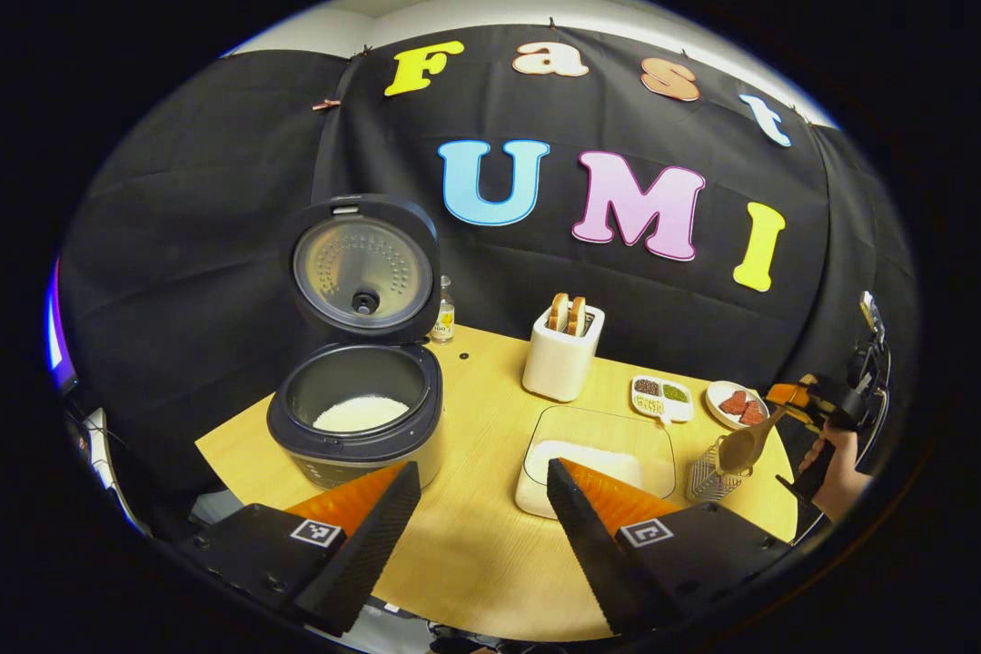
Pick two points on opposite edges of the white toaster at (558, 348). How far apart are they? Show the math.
Real size ~ 12.9 cm
Edge pixels: (530, 341), (593, 358)
Apparent size = sqrt((593 - 530)**2 + (358 - 341)**2) = 65 px
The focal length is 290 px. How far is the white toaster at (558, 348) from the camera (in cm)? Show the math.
Depth = focal length * real size / apparent size = 290 * 12.9 / 65 = 57.6 cm
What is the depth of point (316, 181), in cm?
82.6
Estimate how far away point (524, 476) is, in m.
0.37
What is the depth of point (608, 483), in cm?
10.7
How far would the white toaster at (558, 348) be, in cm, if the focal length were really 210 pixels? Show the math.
Depth = focal length * real size / apparent size = 210 * 12.9 / 65 = 41.7 cm
